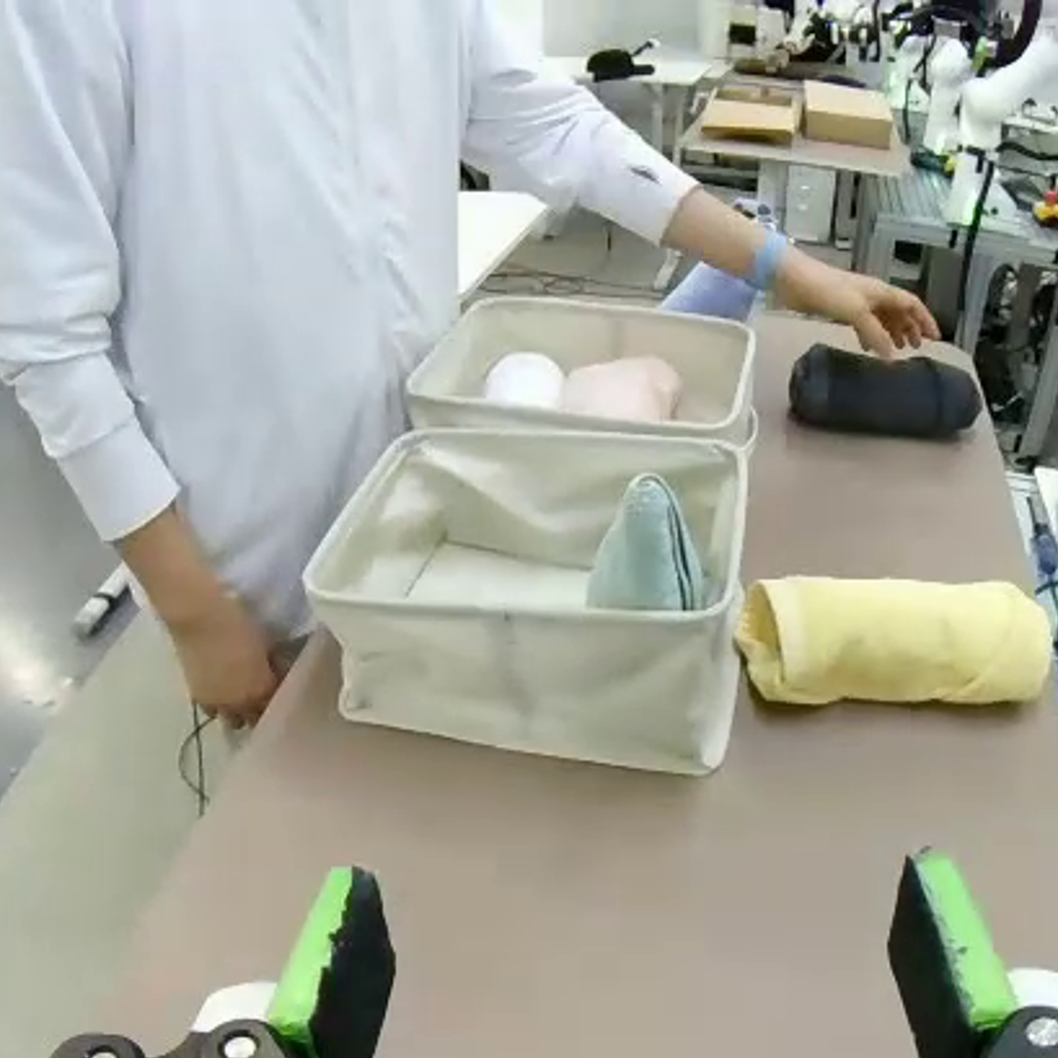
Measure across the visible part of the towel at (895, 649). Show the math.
Actual size ≈ 8.9 cm
Edges: (895, 580), (895, 702)
Size in pixels = 702 − 580 = 122 px
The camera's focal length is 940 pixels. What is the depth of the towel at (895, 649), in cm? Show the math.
Depth = focal length × actual size / size in pixels = 940 × 8.9 / 122 = 68.6 cm
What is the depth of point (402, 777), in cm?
62.2
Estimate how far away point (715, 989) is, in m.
0.51
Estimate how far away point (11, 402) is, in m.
2.93
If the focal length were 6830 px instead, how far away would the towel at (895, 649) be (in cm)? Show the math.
Depth = focal length × actual size / size in pixels = 6830 × 8.9 / 122 = 498.3 cm
